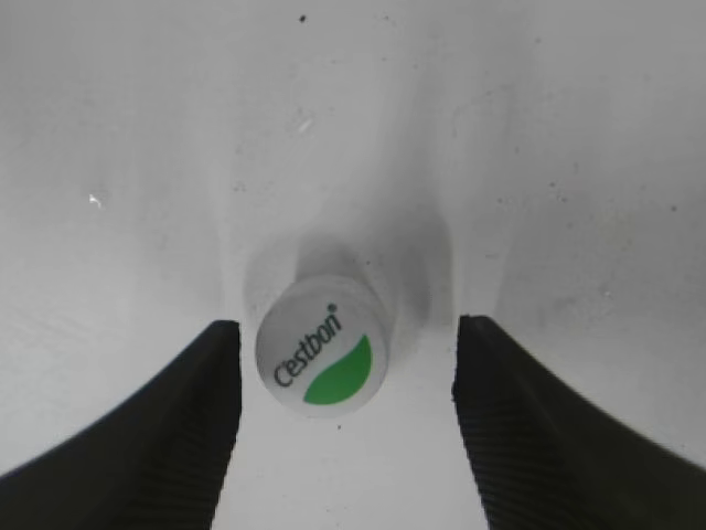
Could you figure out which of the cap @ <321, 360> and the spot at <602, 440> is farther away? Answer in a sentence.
Checking the cap @ <321, 360> against the spot at <602, 440>, the farther from the camera turns out to be the cap @ <321, 360>.
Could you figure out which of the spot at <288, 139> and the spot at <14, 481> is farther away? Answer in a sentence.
Checking the spot at <288, 139> against the spot at <14, 481>, the farther from the camera turns out to be the spot at <288, 139>.
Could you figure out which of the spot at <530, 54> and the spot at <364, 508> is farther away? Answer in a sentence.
Checking the spot at <530, 54> against the spot at <364, 508>, the farther from the camera turns out to be the spot at <364, 508>.
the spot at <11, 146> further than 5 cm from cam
yes
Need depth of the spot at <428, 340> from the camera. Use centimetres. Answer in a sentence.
Seen from the camera, the spot at <428, 340> lies at a depth of 13 cm.
